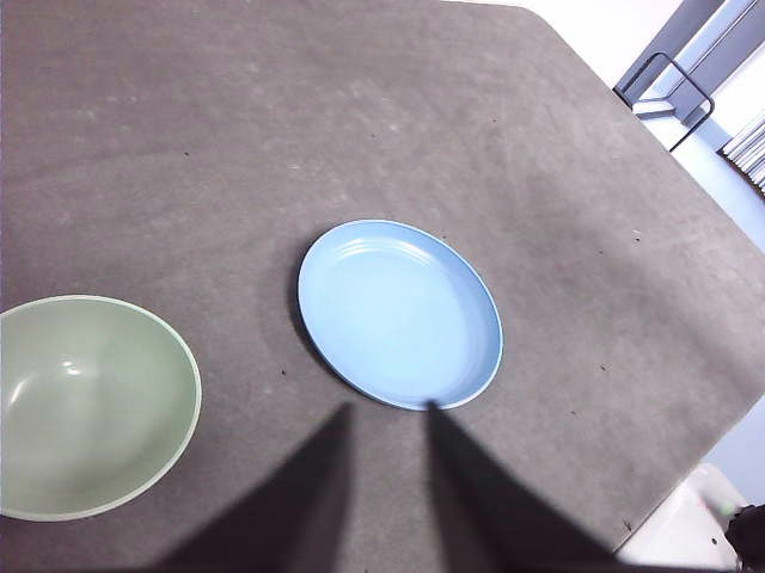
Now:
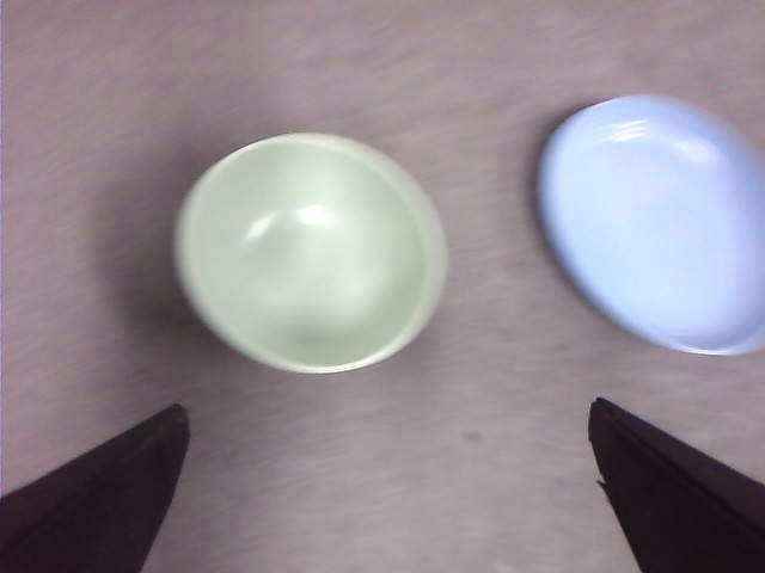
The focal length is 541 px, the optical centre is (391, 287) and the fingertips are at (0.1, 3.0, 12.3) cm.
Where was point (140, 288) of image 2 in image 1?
out of view
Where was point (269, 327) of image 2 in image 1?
[39, 488]
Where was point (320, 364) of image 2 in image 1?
[97, 506]
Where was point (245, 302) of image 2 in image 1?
[10, 470]
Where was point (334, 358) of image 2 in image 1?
[111, 497]
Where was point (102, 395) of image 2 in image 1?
out of view
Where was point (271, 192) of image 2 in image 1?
[24, 359]
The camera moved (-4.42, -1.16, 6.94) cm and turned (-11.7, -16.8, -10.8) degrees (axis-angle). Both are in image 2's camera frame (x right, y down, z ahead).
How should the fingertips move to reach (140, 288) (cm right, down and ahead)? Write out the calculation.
In image 1: out of view, so can't triangulate
Estimated depth ≈ 32.4 cm
Right of the camera = (x - centre x) × depth / focal length = (140 - 391) × 32.4 / 541 = -15.0 cm
Down from the camera = (y - centre y) × depth / focal length = (288 - 287) × 32.4 / 541 = 0.1 cm
Offset = (right, down, depth) - fingertips = (-15.0, 0.1, 32.4) - (0.1, 3.0, 12.3) = (-15.1, -2.9, 20.1) cm
Would the fingertips close on that exact spot? no
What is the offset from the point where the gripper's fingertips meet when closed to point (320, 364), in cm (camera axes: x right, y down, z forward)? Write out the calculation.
In image 1: (97, 506)
Lens distortion: small
Without the rotation = (97, 506) rotated by (11.7, 16.8, 10.8) degrees = (267, 334)
Shift in x = 267 - 320 = -53 px
Pixels from centre = 267 - 391 = -124 px
Depth = (focal length × move right - pixels from centre × move ahead) / shift = (541 × (-4.42) - (-124) × 6.94) / (-53) = (-2391.22 - (-860.56)) / (-53) = -1530.66 / (-53) = 28.9 cm
Right of the camera = (x - centre x) × depth / focal length = (320 - 391) × 28.9 / 541 = -3.8 cm
Down from the camera = (y - centre y) × depth / focal length = (364 - 287) × 28.9 / 541 = 4.1 cm
Offset = (right, down, depth) - fingertips = (-3.8, 4.1, 28.9) - (0.1, 3.0, 12.3) = (-3.9, 1.1, 16.6) cm
Would the fingertips close on that exact spot? no
